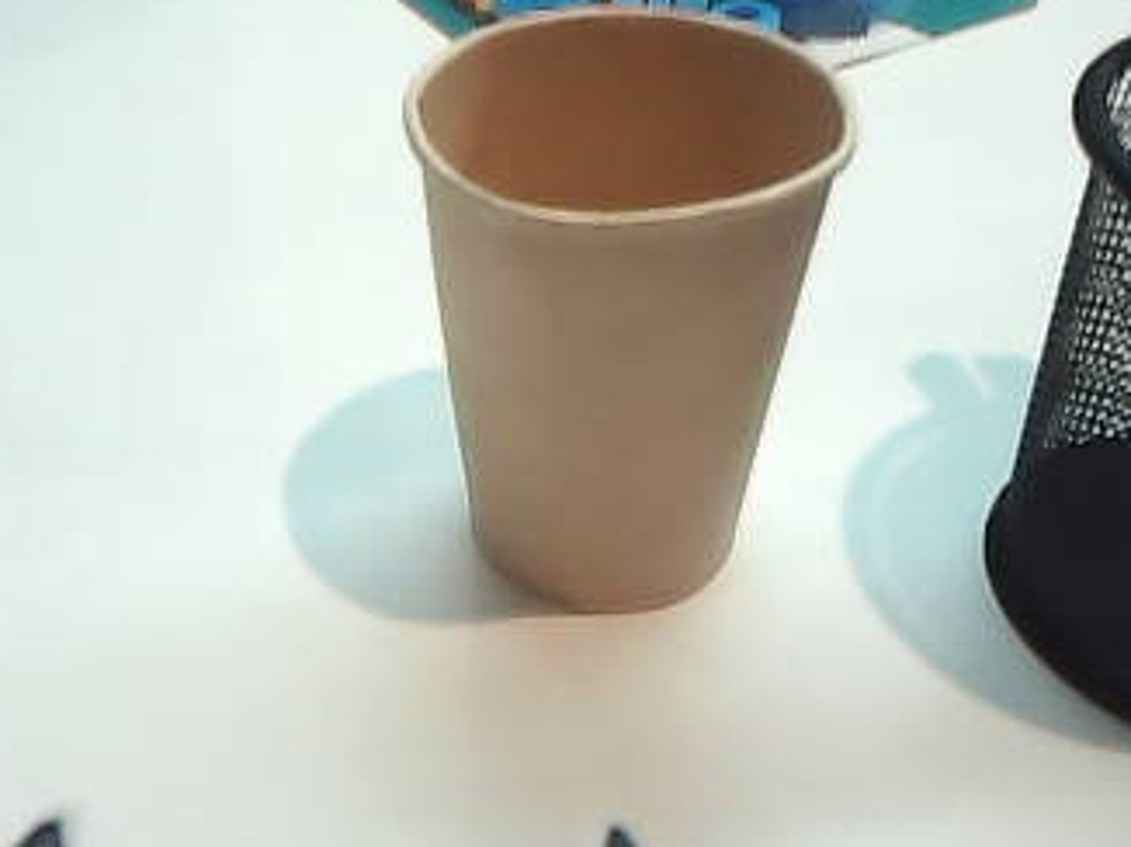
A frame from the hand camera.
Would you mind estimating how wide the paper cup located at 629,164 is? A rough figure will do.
About 61 millimetres.
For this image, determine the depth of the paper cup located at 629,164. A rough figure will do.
About 303 millimetres.
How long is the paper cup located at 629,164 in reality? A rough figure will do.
About 108 millimetres.
